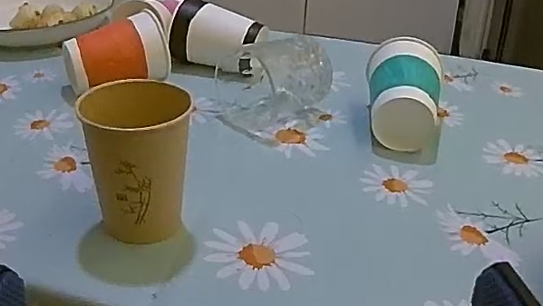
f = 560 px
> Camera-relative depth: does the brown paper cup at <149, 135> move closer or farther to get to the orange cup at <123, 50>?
farther
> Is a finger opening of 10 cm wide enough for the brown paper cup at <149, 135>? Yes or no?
yes
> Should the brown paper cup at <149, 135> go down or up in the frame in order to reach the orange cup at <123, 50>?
up
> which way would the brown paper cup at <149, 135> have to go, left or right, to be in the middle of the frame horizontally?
right
